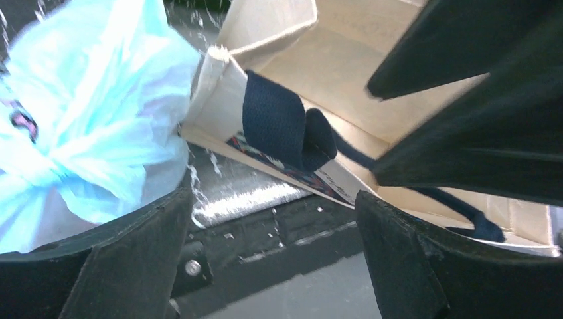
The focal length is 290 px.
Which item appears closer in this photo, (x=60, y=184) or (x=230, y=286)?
(x=60, y=184)

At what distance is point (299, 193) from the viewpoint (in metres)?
0.453

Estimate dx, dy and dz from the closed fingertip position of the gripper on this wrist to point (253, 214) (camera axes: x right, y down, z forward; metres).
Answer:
(-0.032, 0.061, 0.282)

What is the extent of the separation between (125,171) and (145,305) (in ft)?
0.350

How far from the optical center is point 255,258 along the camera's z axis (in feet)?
1.418

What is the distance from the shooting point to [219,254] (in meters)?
0.417

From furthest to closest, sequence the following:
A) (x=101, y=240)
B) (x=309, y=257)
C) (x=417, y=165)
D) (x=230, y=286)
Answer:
1. (x=309, y=257)
2. (x=230, y=286)
3. (x=417, y=165)
4. (x=101, y=240)

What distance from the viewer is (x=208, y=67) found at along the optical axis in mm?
160

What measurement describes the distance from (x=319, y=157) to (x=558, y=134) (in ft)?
0.342

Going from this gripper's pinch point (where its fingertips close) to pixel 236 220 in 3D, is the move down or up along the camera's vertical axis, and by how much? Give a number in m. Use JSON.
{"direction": "down", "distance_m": 0.069}

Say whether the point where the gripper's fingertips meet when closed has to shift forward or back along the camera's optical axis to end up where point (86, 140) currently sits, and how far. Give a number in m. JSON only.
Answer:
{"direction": "forward", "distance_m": 0.019}

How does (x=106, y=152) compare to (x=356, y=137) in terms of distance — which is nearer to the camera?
(x=106, y=152)

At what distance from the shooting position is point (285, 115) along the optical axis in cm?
15.9

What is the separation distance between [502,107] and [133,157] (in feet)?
0.646

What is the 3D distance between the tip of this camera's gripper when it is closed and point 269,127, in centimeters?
3.9

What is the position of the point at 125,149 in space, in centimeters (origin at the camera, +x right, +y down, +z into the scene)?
(-10.0, -0.9, 18.9)

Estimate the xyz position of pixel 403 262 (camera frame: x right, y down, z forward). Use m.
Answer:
(0.042, 0.033, 0.095)

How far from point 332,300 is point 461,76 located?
433mm

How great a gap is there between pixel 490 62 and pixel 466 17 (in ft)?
0.091

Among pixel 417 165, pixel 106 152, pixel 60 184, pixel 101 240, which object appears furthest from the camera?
pixel 106 152

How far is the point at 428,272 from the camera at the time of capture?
0.079 m

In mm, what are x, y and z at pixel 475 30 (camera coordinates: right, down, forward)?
(84, -55, 119)

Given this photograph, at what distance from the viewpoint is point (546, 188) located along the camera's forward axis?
0.095 metres

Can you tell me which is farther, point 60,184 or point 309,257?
point 309,257

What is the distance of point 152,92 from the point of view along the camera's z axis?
0.225 m

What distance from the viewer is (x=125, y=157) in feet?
0.615

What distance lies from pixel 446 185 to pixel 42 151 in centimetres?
20.2
